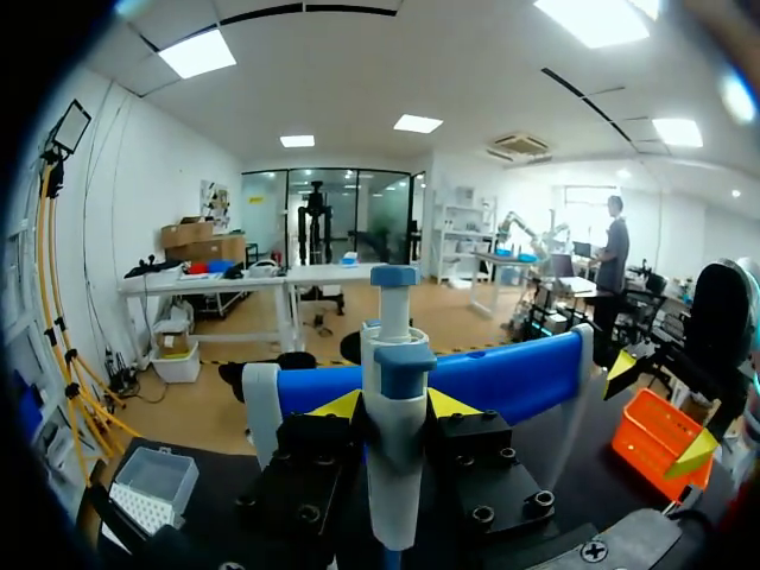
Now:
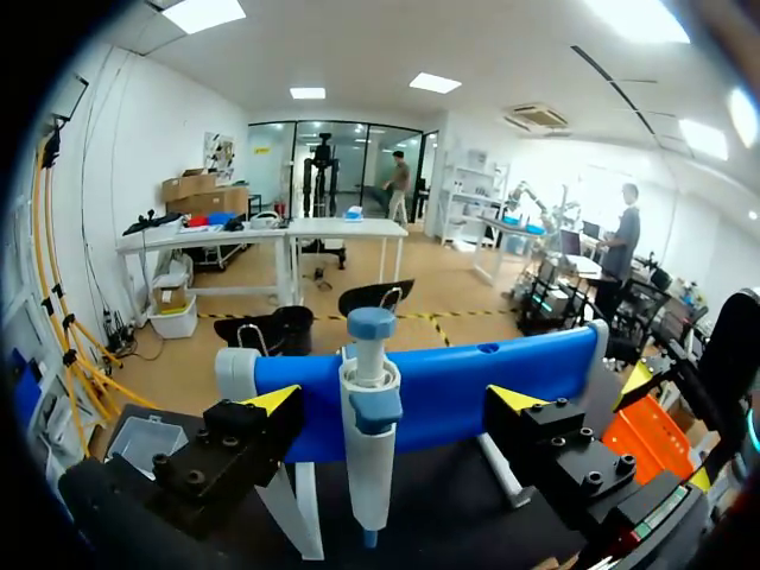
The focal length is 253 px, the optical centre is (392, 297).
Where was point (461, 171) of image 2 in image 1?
[450, 209]
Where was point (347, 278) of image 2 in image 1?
[346, 323]
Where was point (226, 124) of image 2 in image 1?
[220, 173]
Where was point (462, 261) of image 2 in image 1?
[459, 298]
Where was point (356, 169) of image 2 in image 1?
[349, 215]
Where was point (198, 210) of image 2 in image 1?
[198, 258]
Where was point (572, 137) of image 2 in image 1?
[554, 160]
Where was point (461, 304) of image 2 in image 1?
[462, 340]
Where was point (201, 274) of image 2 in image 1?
[202, 322]
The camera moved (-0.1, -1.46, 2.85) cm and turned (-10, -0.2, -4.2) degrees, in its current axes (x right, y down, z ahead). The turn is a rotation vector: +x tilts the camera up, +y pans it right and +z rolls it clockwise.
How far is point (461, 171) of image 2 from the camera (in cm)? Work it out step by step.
Same point in image 1: (450, 209)
Lens distortion: too large to triangulate
Depth by eye ≈ 402.2 cm
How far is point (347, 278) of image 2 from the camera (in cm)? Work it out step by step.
Same point in image 1: (346, 323)
Lens distortion: small
Without the rotation = (346, 323) rotated by (10, 0.2, 4.2) degrees = (347, 275)
Disparity in y = 275 − 278 = -3 px, too small to triangulate
Depth by eye ≈ 270.8 cm
